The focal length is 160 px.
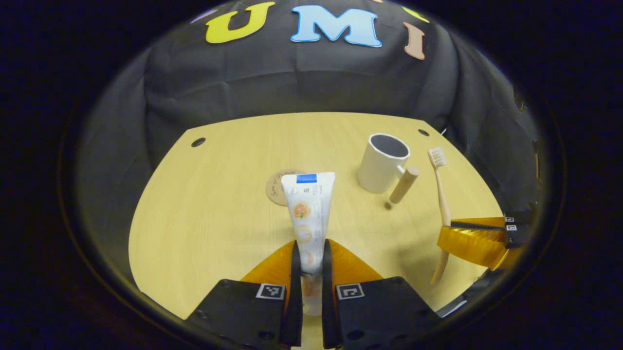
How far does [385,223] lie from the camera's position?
0.275 m

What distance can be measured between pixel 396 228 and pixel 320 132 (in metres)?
0.421

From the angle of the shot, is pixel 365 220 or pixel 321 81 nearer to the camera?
pixel 365 220

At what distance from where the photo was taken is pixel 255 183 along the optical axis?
0.346m

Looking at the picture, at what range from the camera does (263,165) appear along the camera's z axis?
0.393m

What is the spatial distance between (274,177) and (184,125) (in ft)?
2.469

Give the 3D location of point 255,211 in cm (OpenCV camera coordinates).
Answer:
(-11.0, 7.6, 29.0)

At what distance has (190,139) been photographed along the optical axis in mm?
503

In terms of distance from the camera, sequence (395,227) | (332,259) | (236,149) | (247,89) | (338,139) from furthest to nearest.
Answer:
1. (247,89)
2. (338,139)
3. (236,149)
4. (395,227)
5. (332,259)

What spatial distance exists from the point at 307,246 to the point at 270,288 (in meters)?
0.051

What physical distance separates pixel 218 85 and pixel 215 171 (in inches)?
21.31

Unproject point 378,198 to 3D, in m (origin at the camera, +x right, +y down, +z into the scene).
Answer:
(0.150, 0.051, 0.322)

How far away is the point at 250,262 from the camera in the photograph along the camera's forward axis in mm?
212

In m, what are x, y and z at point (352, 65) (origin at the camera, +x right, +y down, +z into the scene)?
(0.186, -0.577, 0.511)

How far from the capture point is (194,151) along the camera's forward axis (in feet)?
1.435

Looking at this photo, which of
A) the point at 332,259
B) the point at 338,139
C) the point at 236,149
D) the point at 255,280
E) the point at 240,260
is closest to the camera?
the point at 255,280

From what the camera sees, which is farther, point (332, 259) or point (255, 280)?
point (332, 259)

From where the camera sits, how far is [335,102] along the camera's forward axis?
65.8cm

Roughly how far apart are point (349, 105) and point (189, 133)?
79.6 cm

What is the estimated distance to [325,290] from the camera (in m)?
0.067

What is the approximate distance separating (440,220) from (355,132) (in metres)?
0.432

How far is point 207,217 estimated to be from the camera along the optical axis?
0.268m

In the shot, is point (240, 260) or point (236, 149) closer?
point (240, 260)
